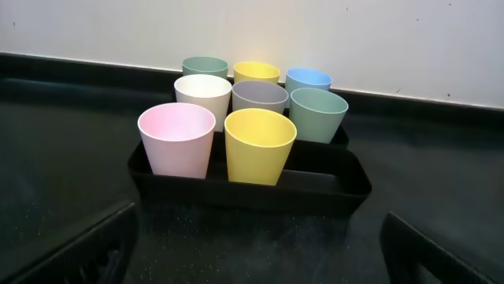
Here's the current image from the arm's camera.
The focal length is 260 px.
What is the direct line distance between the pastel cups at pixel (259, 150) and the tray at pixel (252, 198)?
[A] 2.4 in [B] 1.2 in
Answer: [A] 2.4 in
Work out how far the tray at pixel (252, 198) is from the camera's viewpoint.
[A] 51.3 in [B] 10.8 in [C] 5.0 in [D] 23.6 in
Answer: [B] 10.8 in
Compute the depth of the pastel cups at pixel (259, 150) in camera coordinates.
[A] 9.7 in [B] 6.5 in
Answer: [A] 9.7 in
